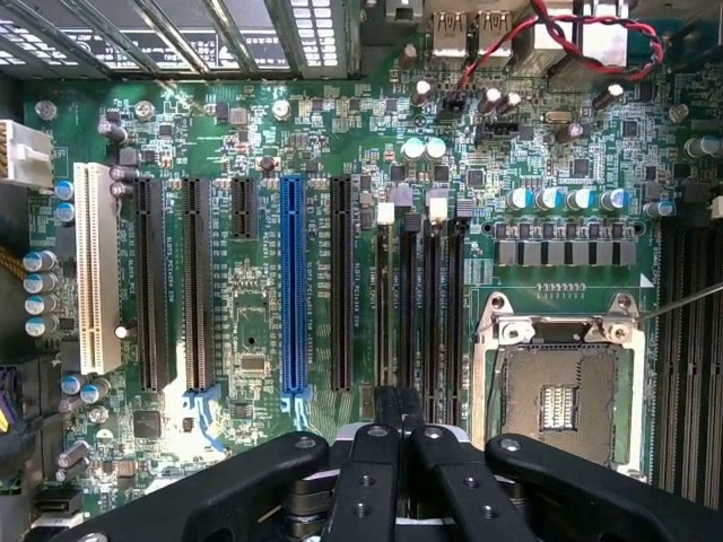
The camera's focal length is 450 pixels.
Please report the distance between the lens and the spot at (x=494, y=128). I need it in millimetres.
It's about 182 mm away.
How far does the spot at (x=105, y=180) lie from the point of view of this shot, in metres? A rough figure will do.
I'd say 0.18 m.
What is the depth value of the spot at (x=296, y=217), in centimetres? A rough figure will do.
About 18 cm from the camera.
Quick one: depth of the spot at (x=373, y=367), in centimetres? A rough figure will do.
Roughly 20 cm from the viewpoint.
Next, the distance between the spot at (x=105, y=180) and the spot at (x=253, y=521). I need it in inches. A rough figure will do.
Roughly 6 in.
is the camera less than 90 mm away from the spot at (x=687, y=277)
no
